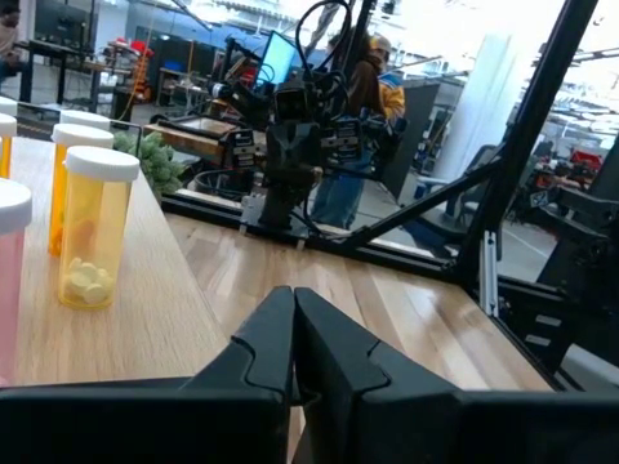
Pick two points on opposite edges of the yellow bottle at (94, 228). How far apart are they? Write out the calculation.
Actual span: about 2.3 cm
Endpoints: (64, 226), (122, 230)
Apparent span = sqrt((122 - 64)^2 + (230 - 226)^2) = 58 px
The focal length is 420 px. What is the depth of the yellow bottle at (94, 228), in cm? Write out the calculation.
Depth = focal length * actual span / apparent span = 420 * 2.3 / 58 = 16.7 cm
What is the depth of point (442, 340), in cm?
54.8
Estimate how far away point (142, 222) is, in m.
0.291
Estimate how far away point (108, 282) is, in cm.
18.4
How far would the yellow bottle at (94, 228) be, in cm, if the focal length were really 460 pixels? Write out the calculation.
Depth = focal length * actual span / apparent span = 460 * 2.3 / 58 = 18.2 cm
